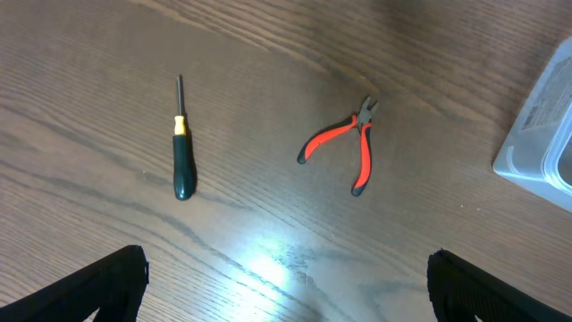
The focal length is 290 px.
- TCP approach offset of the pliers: 244 mm
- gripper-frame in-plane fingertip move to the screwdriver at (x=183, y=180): 120 mm left, 95 mm down
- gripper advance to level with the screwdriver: 220 mm
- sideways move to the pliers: 80 mm right
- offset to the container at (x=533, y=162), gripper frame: 212 mm right, 37 mm down, 152 mm forward
